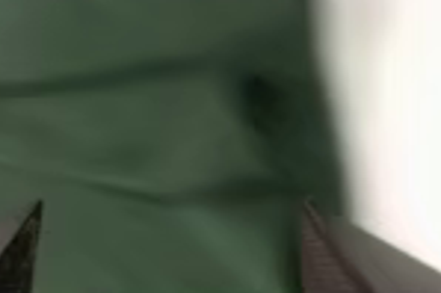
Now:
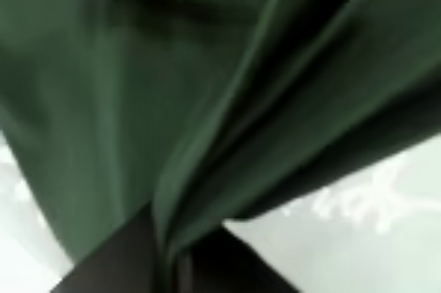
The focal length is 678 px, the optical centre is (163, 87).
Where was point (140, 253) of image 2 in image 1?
on the gripper
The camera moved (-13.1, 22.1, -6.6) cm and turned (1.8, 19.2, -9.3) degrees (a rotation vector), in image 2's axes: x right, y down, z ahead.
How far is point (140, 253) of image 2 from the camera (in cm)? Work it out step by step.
In image 1: it moves with the camera, so can't triangulate
Estimated depth ≈ 15.6 cm
